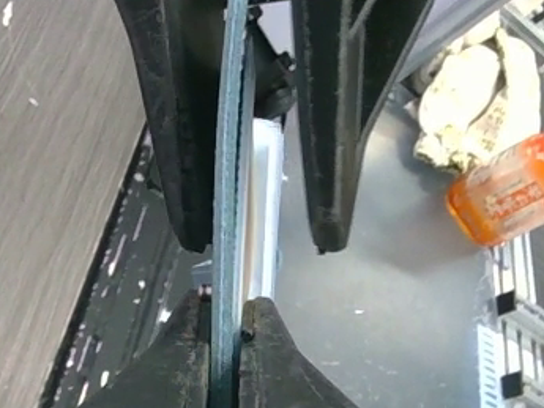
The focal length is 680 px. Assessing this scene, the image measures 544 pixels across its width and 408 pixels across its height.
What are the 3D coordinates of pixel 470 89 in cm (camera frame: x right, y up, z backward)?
(26.7, 15.5, -94.2)

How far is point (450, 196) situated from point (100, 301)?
545 mm

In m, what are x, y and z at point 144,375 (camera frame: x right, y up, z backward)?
(-0.018, -0.023, -0.092)

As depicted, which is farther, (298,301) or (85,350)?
(298,301)

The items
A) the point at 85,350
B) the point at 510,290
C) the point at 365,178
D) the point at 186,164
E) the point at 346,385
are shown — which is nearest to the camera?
the point at 186,164

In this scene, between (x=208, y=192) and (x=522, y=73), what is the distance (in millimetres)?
982

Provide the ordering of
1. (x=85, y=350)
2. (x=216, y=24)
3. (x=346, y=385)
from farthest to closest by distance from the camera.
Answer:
(x=346, y=385), (x=85, y=350), (x=216, y=24)

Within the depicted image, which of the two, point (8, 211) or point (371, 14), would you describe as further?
point (8, 211)

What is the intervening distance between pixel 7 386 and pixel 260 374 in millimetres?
408

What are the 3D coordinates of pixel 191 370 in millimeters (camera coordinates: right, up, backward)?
(-11, -23, -94)

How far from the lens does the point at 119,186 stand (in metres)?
0.58

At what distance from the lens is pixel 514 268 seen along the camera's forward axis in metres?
0.95

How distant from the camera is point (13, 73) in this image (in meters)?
0.56

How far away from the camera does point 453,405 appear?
0.74 meters

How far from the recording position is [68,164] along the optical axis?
22.02 inches

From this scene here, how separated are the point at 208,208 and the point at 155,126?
0.02 meters

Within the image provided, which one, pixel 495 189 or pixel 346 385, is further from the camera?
pixel 495 189

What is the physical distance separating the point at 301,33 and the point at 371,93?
36 mm

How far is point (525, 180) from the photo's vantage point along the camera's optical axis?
2.717ft

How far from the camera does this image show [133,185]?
0.59 m

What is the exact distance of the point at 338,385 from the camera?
25.29 inches

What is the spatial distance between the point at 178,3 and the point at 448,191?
831mm

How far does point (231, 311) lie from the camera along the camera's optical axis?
11.3 centimetres
